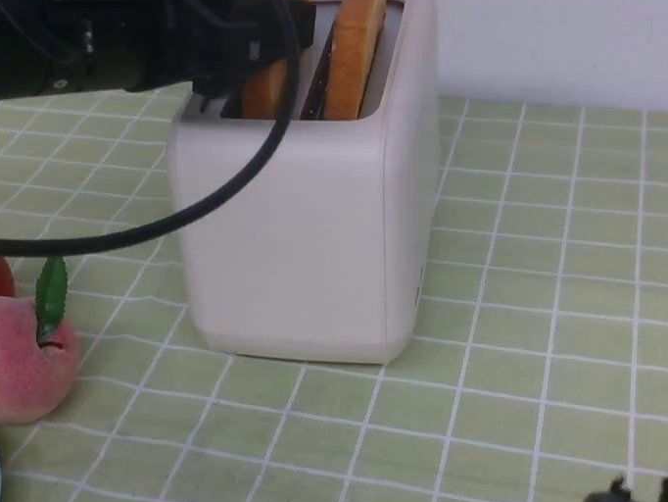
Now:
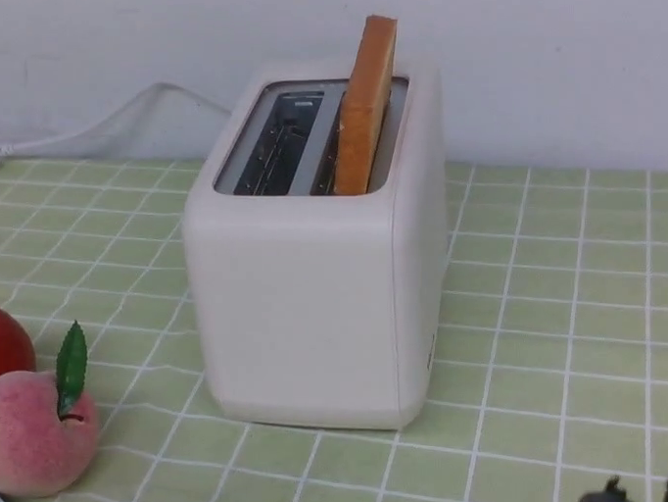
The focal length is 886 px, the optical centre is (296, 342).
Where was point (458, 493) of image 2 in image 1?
[442, 428]
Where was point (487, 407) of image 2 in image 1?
[473, 343]
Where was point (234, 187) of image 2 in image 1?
[221, 110]
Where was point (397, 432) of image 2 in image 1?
[382, 367]
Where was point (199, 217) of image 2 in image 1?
[184, 139]
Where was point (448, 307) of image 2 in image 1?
[436, 243]
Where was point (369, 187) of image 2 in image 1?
[361, 113]
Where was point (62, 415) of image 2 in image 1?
[41, 342]
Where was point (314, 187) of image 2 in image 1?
[304, 112]
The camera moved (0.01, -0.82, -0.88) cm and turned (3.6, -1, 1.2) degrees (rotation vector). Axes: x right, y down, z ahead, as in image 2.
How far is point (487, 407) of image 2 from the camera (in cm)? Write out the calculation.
Match in image 1: (473, 343)
Lens distortion: small
With the camera's turn undone = (473, 343) rotated by (-3.6, 1, -1.2) degrees = (490, 395)
Parallax in y = 395 - 407 = -12 px
Pixels from centre = 395 - 342 = 53 px
Depth = (focal length * move down - pixels from centre * move ahead) / parallax = (886 * (-0.82) - 53 * (-0.88)) / (-12) = (-726.52 - (-46.64)) / (-12) = -679.88 / (-12) = 56.7 cm
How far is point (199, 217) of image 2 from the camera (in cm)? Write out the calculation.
Match in image 1: (184, 139)
Lens distortion: small
With the camera's turn undone = (184, 139) rotated by (-3.6, 1, -1.2) degrees = (197, 199)
Parallax in y = 199 - 217 = -18 px
Pixels from centre = 199 - 342 = -143 px
Depth = (focal length * move down - pixels from centre * move ahead) / parallax = (886 * (-0.82) - (-143) * (-0.88)) / (-18) = (-726.52 - 125.84) / (-18) = -852.36 / (-18) = 47.4 cm
